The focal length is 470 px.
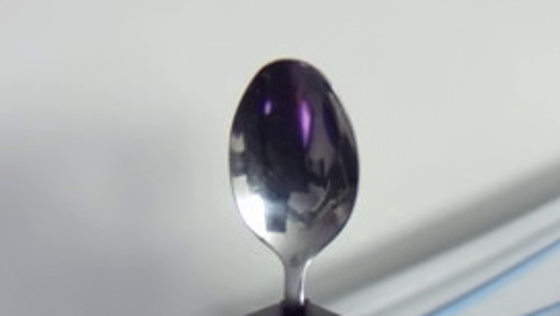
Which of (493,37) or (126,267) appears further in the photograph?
(493,37)

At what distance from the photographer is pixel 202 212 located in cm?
22.6

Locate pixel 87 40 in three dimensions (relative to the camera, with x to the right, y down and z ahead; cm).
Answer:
(-11.6, -7.2, 25.8)

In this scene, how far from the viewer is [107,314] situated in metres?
0.198

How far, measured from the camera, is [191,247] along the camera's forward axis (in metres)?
0.218

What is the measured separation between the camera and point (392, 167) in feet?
0.833

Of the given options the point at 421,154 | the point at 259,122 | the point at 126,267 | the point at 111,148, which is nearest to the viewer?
the point at 259,122

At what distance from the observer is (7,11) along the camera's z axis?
0.852 feet

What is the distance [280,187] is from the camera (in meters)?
0.101

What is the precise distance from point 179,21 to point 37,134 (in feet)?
0.354

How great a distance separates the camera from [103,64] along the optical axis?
253mm

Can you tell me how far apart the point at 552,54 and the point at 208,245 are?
0.304m

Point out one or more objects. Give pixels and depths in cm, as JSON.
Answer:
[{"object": "spoon", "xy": [292, 165], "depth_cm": 10.0}]

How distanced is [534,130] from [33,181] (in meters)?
0.310

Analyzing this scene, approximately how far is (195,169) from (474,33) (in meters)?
0.224

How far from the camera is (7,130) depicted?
0.227 m

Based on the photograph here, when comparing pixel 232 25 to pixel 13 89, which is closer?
pixel 13 89

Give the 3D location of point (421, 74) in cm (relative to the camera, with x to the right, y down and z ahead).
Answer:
(9.0, -5.4, 28.6)
